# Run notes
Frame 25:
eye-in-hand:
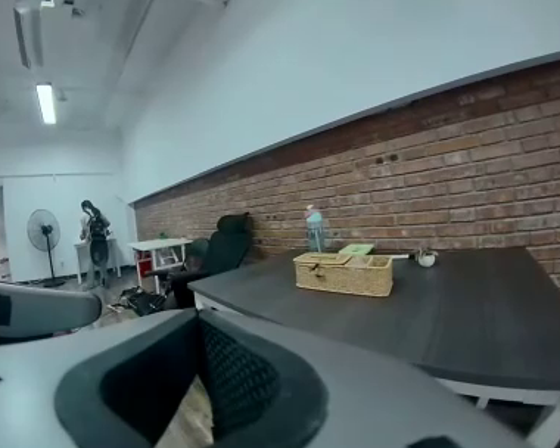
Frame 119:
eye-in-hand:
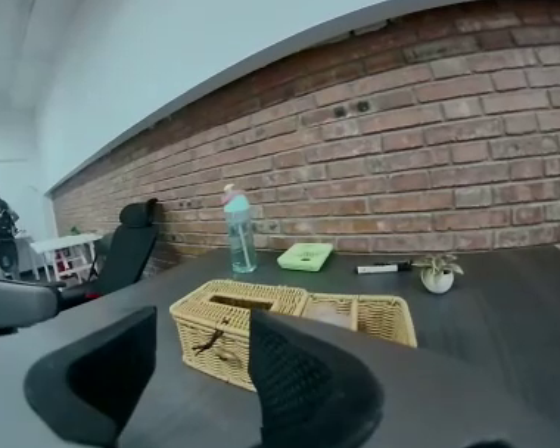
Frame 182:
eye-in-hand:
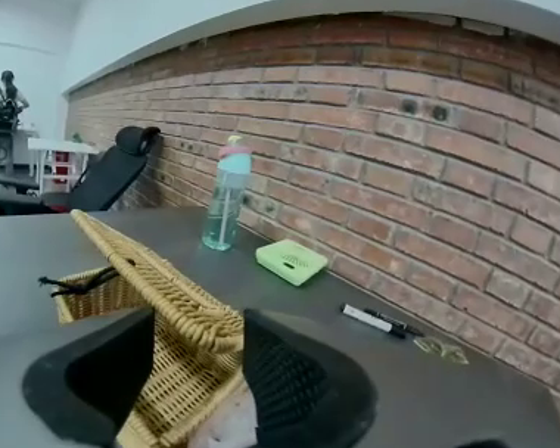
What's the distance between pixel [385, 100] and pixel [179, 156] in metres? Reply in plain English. Looks like 0.81 meters.
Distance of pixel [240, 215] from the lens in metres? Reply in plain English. That's 0.76 meters.
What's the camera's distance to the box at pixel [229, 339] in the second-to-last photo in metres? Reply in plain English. I'd say 0.26 meters.
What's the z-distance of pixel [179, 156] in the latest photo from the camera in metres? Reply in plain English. Maybe 0.90 meters.
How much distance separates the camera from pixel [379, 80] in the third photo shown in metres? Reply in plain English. It's roughly 0.51 meters from the lens.
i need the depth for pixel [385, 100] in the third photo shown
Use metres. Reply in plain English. I'd say 0.52 meters.
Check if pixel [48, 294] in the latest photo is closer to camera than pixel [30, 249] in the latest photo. Yes
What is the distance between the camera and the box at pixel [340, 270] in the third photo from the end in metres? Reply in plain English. Estimated at 0.73 meters.
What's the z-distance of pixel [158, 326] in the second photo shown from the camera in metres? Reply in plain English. The depth is 0.40 meters.
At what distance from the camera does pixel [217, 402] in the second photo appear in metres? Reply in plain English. Roughly 0.24 meters from the viewpoint.
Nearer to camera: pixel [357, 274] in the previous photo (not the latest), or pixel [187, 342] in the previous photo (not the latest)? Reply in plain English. Looks like pixel [187, 342] in the previous photo (not the latest).
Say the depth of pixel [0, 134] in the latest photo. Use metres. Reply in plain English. I'd estimate 1.20 meters.
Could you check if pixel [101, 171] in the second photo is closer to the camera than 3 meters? Yes
